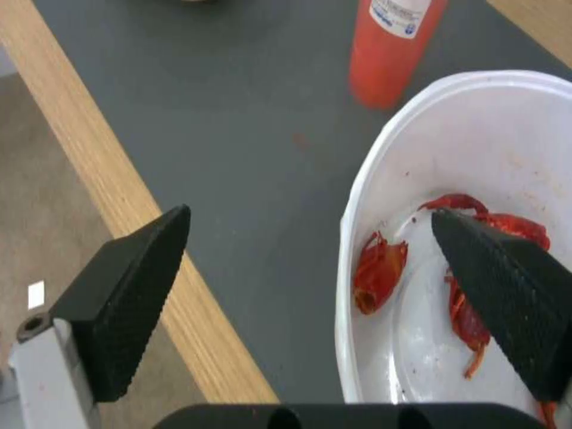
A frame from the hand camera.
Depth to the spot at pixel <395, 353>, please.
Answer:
Around 208 mm.
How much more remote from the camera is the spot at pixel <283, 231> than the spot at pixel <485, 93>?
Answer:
Around 53 mm.
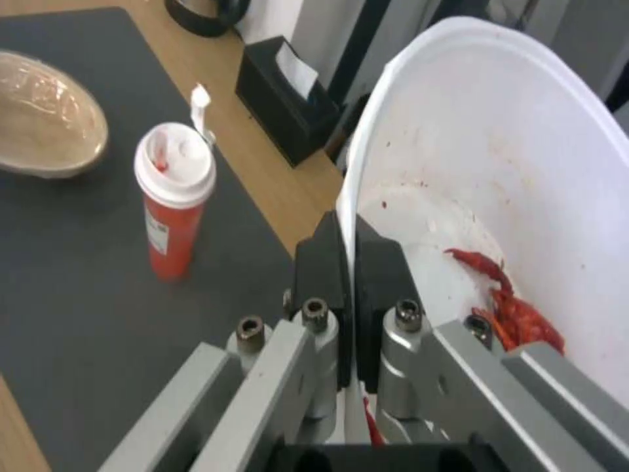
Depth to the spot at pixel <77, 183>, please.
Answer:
Around 500 mm.
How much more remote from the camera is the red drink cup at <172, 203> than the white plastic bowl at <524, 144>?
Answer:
Around 165 mm.
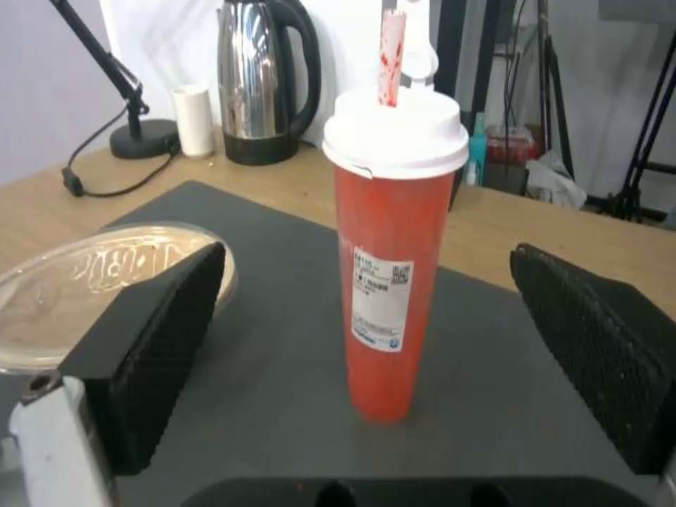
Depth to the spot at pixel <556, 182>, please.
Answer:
Around 1797 mm.
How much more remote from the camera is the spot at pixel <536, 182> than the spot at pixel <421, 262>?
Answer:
Around 1613 mm.
